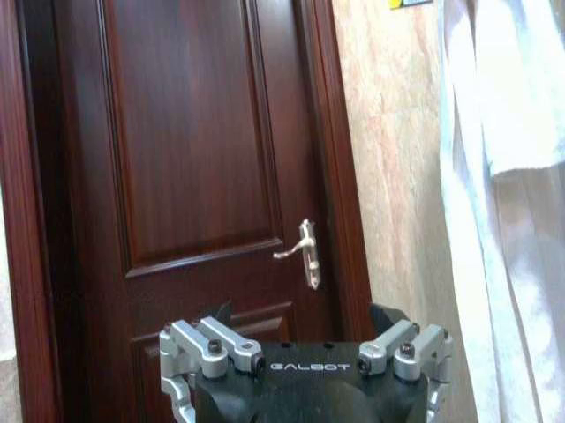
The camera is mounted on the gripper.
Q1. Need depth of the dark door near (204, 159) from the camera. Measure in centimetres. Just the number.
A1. 82.1

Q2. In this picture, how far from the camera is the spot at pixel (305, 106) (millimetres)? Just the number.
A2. 836

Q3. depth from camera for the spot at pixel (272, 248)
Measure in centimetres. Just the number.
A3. 81.6

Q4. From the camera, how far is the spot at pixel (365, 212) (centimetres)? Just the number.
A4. 73.4

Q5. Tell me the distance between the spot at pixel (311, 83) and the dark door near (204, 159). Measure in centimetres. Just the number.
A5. 33.9

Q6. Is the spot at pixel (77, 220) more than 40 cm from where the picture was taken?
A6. Yes

